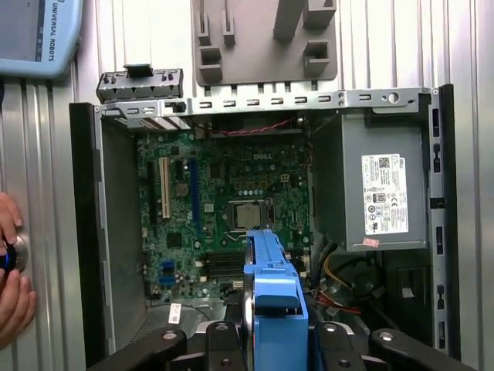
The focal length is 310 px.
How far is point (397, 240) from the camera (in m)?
0.299
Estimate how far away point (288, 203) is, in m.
0.442
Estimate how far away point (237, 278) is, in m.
0.442
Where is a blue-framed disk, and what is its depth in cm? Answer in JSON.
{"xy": [274, 282], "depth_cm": 12.7}
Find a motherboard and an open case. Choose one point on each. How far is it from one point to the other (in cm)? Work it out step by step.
Motherboard: pixel (225, 194), depth: about 44.2 cm
Open case: pixel (86, 233), depth: about 28.7 cm
Offset in the image plane: about 12.5 cm
Depth offset = 44.2 - 28.7 = 15.5 cm
Straight-line distance = sqrt(offset in the image plane^2 + depth offset^2) = sqrt(12.5^2 + 15.5^2) = 19.9 cm
